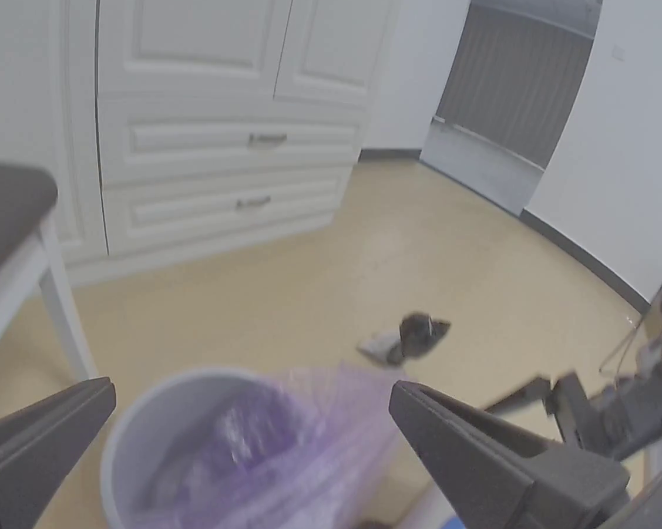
Between the point at (x=523, y=220) and the point at (x=428, y=446), the nearer to the camera turns out to be the point at (x=428, y=446).
Between the point at (x=295, y=264) and the point at (x=185, y=439), the nearer to the camera turns out to be the point at (x=185, y=439).
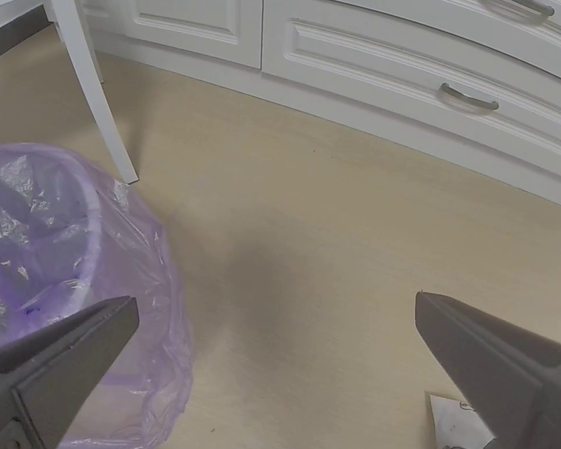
Between the point at (x=154, y=169) and the point at (x=309, y=106), the nearer to the camera turns out to be the point at (x=154, y=169).
Between the point at (x=166, y=85) and the point at (x=435, y=221), the nearer to the camera turns out to be the point at (x=435, y=221).
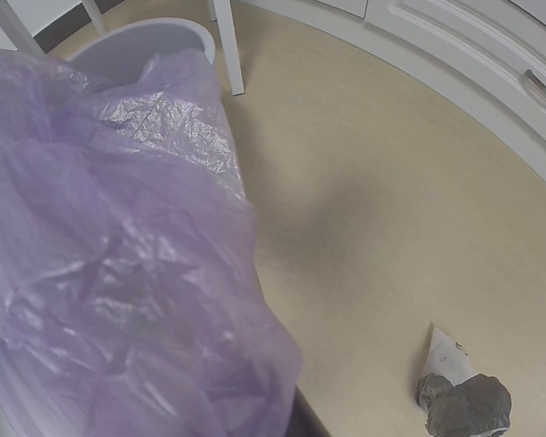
Between the point at (x=401, y=26) and the point at (x=321, y=55), the nearer to the camera turns out to be the point at (x=401, y=26).
